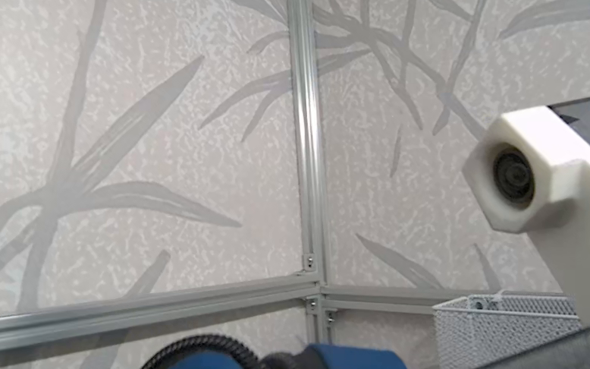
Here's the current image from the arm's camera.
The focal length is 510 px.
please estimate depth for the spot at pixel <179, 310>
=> 0.643 m
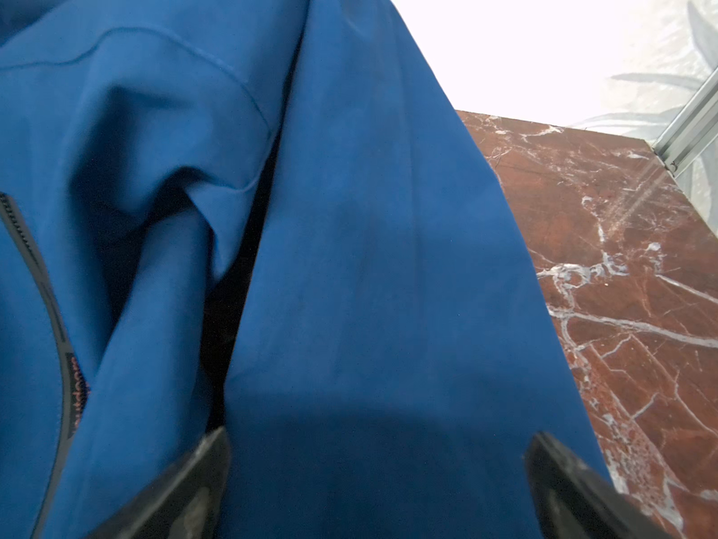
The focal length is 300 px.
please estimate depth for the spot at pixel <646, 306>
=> 0.207 m
